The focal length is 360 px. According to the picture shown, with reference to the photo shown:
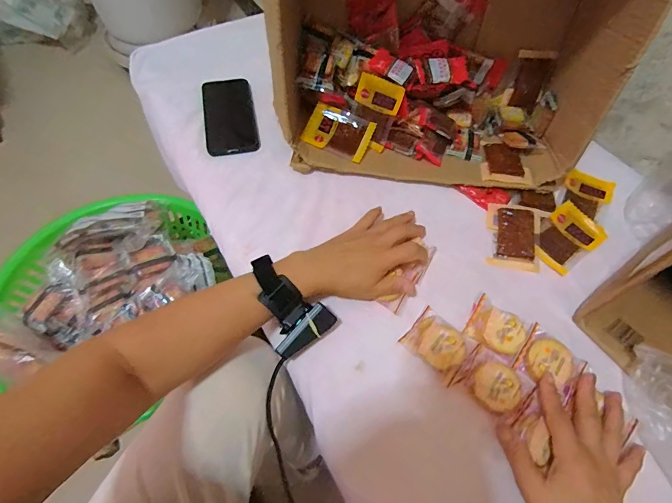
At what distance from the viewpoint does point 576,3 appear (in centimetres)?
47.7

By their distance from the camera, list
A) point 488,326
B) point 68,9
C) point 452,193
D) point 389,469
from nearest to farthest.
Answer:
point 389,469 → point 488,326 → point 452,193 → point 68,9

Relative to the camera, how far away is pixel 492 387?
15.02 inches

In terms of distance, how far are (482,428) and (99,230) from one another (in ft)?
1.797

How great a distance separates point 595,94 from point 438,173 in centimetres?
20.7

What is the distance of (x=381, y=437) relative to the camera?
0.378 m

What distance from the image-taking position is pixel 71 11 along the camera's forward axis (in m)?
1.426

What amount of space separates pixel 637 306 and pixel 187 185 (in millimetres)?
613

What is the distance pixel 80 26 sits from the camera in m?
1.474

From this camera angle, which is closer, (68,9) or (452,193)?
(452,193)

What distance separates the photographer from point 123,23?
1.383 meters

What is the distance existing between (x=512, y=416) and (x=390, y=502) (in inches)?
5.83

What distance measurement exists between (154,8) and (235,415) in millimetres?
1585

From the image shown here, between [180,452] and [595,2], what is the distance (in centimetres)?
74.0

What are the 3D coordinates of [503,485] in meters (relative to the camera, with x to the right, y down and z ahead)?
(0.157, 0.219, 0.343)

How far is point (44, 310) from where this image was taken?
493 millimetres

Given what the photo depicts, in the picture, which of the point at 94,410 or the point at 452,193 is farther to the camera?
the point at 452,193

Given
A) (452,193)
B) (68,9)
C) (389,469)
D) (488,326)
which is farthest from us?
(68,9)

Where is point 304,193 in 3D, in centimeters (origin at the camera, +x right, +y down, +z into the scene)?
(-4.3, -8.1, 50.7)

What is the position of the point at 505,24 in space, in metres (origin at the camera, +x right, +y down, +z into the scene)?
(0.241, -0.323, 0.501)

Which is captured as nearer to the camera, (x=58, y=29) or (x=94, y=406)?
(x=94, y=406)

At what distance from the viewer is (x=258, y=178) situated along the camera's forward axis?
517 millimetres

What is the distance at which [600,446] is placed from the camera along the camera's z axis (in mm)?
342
